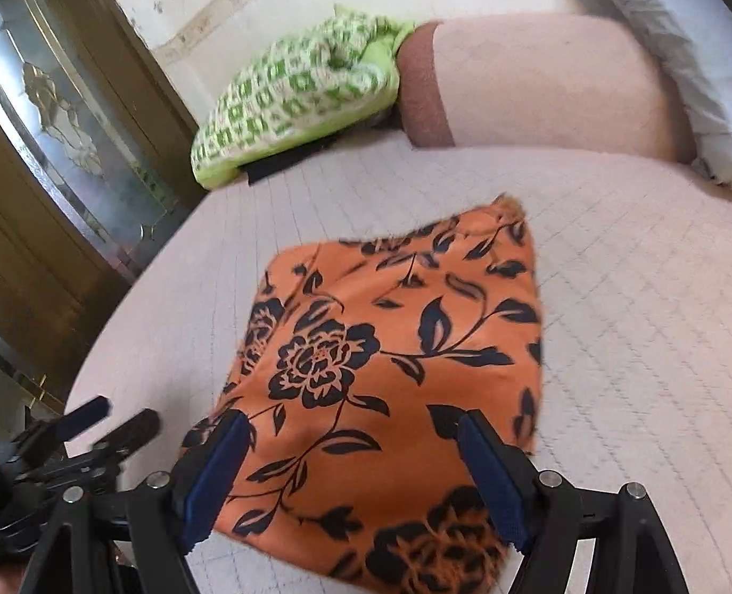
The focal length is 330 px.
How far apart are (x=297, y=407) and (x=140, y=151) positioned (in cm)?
107.2

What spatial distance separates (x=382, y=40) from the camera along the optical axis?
453mm

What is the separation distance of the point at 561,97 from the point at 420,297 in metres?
0.412

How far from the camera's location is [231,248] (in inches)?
17.36

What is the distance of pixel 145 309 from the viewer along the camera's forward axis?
1.378 feet

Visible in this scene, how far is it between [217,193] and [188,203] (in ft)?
1.267

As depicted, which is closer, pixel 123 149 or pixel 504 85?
pixel 504 85

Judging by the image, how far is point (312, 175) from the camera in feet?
1.731

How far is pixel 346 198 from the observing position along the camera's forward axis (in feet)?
1.388

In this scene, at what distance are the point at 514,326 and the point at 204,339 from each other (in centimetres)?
28.6

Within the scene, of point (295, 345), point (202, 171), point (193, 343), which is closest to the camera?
point (295, 345)

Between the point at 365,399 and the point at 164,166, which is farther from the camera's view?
the point at 164,166

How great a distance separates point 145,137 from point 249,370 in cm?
103.5

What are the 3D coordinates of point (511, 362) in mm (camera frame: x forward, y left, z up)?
(161, -78, -34)

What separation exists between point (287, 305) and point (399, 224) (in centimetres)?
15.7

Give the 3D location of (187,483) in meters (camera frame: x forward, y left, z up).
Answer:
(0.063, 0.044, -0.046)

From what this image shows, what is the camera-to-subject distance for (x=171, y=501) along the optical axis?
0.058 meters

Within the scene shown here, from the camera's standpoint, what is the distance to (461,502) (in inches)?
4.79

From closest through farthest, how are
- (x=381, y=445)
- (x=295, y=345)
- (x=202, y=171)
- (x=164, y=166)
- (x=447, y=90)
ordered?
(x=381, y=445), (x=295, y=345), (x=447, y=90), (x=202, y=171), (x=164, y=166)

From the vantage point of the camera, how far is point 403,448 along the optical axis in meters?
0.148

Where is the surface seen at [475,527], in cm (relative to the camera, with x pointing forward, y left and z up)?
(11.2, -5.0, -9.9)

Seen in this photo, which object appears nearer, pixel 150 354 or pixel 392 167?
pixel 150 354

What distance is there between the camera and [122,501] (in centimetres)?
5.5
